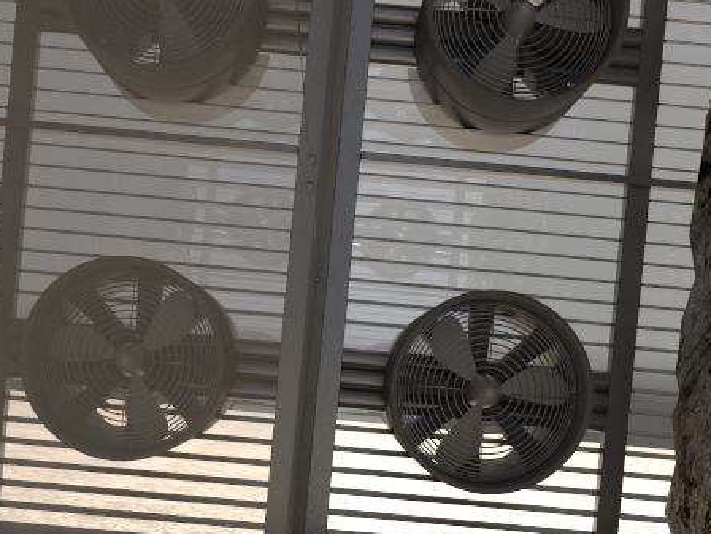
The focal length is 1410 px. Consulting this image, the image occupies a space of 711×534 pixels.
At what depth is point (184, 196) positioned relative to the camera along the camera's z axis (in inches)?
52.6

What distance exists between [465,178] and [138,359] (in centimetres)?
1159

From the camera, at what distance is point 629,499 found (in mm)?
12423

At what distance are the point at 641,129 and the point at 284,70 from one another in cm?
985

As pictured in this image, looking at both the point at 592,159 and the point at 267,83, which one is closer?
the point at 267,83

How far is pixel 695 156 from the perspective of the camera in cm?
1266

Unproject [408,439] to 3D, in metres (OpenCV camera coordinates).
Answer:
(0.42, 1.35, 10.95)

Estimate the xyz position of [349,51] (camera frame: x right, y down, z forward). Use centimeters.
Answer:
(-5, -187, 1253)

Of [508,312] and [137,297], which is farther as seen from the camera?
[508,312]

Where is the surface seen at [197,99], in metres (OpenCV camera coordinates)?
(-0.15, -0.16, 1.38)

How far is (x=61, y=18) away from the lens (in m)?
0.71

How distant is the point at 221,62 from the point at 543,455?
10.0 m

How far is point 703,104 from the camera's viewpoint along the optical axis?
12.7 meters

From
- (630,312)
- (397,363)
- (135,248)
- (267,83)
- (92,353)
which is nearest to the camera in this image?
(92,353)

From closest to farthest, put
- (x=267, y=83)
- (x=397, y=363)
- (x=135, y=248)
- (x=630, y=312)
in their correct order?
(x=135, y=248)
(x=267, y=83)
(x=397, y=363)
(x=630, y=312)

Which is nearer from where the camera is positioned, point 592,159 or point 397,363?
point 397,363

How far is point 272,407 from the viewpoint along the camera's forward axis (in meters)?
4.06

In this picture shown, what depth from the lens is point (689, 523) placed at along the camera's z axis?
373 inches

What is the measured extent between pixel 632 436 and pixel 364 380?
2446mm

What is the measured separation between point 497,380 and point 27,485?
11.4 meters

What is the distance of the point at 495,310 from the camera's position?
1139cm

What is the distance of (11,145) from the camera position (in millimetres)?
630

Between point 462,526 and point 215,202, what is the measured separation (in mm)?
10809
